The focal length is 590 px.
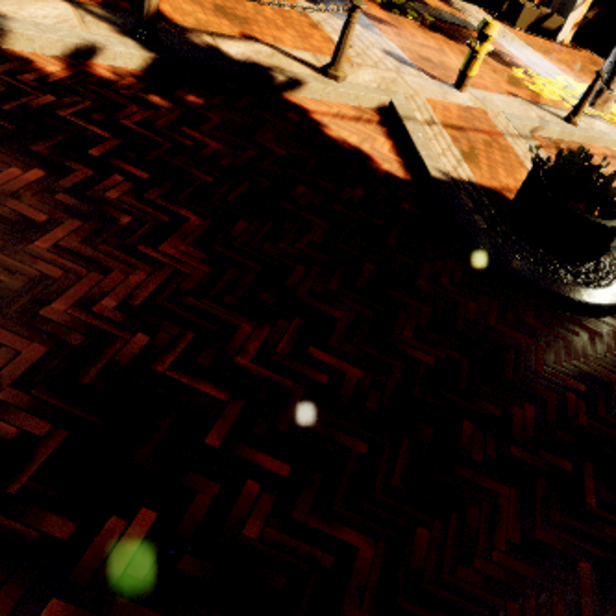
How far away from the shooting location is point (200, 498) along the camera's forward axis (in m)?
2.71

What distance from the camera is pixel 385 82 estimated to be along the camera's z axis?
730 centimetres

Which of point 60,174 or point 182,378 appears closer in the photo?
point 182,378

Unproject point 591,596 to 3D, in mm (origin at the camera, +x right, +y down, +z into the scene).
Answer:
(1477, 1508, 2838)

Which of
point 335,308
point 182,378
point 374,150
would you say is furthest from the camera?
point 374,150

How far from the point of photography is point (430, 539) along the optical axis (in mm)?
2853

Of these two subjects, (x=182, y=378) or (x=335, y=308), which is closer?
(x=182, y=378)

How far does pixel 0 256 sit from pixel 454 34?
31.7 feet

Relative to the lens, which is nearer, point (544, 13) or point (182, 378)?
point (182, 378)

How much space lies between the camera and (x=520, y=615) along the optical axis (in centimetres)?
267

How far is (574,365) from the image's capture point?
4.33m

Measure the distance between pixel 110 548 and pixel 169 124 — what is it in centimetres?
360

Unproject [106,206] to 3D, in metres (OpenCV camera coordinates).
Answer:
(-1.24, -0.64, 4.07)

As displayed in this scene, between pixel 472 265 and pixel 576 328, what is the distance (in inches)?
40.8

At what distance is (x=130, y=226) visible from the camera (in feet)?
13.1

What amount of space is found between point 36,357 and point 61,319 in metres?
0.29

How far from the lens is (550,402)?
12.8 feet

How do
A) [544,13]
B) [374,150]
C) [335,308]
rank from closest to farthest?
[335,308]
[374,150]
[544,13]

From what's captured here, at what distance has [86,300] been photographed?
3.41m

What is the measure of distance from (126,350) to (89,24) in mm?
3753

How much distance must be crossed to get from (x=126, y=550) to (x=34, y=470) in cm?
52

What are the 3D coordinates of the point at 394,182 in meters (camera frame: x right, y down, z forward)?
(0.87, -1.20, 5.67)

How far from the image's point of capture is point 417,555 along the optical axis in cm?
276
